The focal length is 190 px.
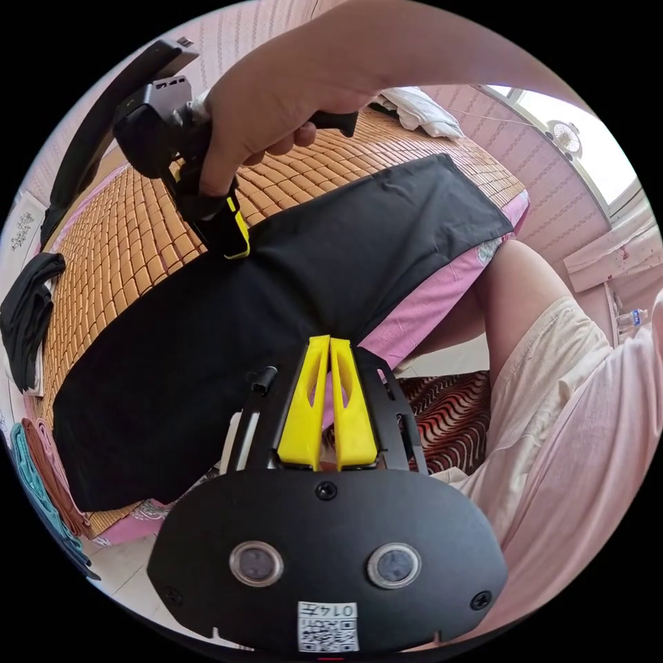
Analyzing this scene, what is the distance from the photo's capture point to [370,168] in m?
0.290

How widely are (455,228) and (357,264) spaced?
0.729ft

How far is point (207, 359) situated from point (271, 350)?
7.1cm

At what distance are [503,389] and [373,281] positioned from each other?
0.824 feet

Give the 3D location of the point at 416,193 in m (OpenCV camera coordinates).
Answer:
(0.152, -0.263, 0.275)

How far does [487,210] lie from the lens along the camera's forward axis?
314 millimetres

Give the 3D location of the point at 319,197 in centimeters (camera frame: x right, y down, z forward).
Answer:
(-2.1, -20.8, 24.3)

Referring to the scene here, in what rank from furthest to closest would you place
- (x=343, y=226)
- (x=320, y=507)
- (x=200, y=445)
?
(x=343, y=226)
(x=200, y=445)
(x=320, y=507)

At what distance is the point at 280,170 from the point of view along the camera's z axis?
26.6cm

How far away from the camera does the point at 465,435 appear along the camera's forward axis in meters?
0.236

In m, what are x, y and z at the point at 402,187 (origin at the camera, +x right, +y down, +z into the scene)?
(0.124, -0.269, 0.272)

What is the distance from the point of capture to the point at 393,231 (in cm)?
24.3

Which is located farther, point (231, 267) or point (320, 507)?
point (231, 267)

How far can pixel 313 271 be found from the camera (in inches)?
8.37

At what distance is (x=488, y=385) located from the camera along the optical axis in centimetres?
29.0

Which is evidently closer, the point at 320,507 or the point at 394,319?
the point at 320,507

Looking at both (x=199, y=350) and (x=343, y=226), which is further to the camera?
(x=343, y=226)

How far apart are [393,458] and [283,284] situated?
7.58 inches

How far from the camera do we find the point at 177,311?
0.180 m

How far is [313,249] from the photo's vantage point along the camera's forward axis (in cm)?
21.8

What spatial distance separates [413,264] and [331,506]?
265 millimetres

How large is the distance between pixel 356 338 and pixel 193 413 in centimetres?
19.8

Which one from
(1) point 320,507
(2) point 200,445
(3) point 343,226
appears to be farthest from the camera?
(3) point 343,226
